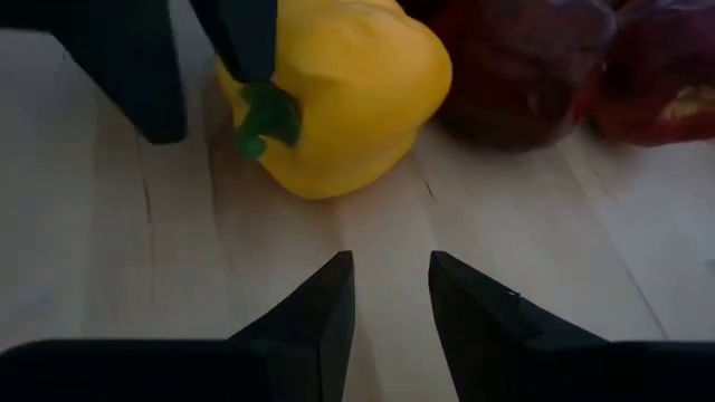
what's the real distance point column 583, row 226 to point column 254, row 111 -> Somewhere around 17 cm.
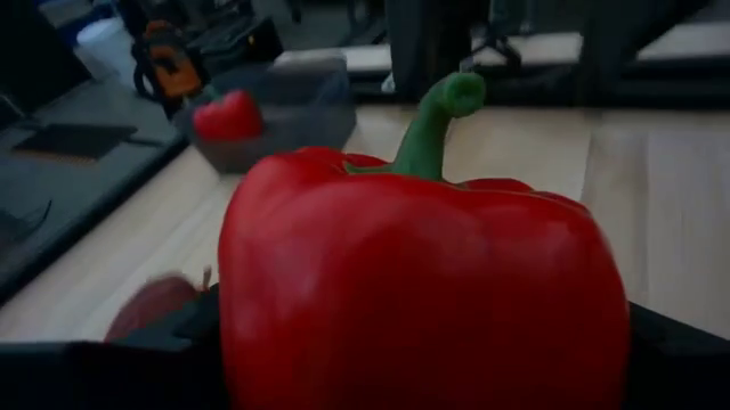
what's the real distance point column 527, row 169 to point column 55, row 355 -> Somewhere around 36 cm.
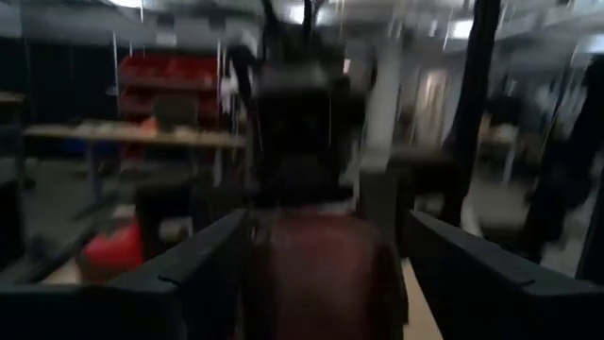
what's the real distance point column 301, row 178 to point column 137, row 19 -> Somewhere around 432 cm.
